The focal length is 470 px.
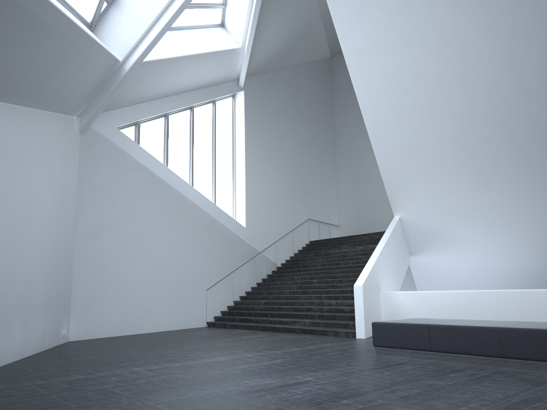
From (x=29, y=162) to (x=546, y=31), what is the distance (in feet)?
34.1

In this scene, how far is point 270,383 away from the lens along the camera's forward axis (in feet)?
19.8

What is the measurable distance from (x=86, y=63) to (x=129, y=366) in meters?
6.39

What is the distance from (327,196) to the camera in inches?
1003

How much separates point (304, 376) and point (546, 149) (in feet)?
27.8

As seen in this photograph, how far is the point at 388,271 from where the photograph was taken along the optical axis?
1447 cm

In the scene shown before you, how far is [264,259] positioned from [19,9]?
576 inches

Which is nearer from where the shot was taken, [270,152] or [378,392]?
[378,392]

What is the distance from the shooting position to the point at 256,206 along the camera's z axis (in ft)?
65.1

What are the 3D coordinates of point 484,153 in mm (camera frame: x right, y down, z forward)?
(5533, -1353, 12438)

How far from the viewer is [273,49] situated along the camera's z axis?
774 inches

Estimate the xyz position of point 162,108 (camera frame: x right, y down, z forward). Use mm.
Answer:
(-3736, -3234, 15890)

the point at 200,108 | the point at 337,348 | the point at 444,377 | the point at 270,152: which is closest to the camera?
the point at 444,377

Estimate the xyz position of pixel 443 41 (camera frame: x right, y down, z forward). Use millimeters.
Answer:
(3850, -3705, 10754)

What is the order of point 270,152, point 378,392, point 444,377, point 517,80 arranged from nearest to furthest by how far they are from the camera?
point 378,392, point 444,377, point 517,80, point 270,152

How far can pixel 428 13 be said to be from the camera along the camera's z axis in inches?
412

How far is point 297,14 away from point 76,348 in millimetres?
13945

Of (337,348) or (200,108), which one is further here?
(200,108)

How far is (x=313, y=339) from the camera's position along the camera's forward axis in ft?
37.1

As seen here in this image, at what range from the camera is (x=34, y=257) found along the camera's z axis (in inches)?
377

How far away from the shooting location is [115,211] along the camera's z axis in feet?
45.3

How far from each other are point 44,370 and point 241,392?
3757 mm
